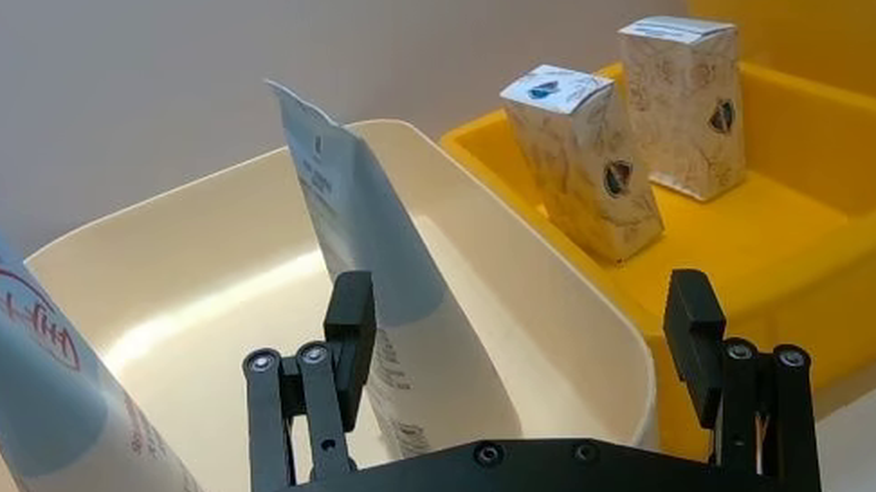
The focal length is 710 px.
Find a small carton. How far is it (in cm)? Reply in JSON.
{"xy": [568, 119], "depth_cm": 34.0}
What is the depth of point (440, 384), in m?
0.22
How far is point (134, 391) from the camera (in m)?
0.40
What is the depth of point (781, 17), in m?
0.41
